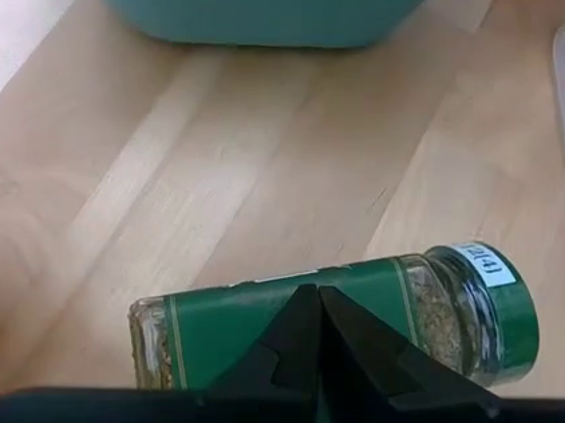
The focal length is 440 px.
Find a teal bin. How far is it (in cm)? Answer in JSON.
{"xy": [280, 16], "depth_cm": 13.9}
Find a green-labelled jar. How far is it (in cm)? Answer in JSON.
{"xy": [447, 293], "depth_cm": 11.4}
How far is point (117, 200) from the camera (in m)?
0.146
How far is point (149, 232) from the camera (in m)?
0.146
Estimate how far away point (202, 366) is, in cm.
9.7
